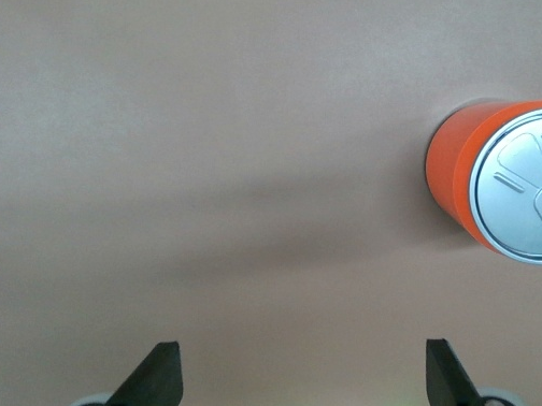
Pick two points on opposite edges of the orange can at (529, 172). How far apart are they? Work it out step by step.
True span ≈ 16.8 cm
Endpoints: (529, 101), (529, 262)
Apparent span = 262 − 101 = 161 px
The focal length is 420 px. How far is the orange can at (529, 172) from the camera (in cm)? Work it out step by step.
Depth = focal length × true span / apparent span = 420 × 16.8 / 161 = 43.8 cm
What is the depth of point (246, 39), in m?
0.60
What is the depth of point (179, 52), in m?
0.60
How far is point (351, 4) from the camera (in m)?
0.58
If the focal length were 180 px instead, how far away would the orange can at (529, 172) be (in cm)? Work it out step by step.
Depth = focal length × true span / apparent span = 180 × 16.8 / 161 = 18.8 cm
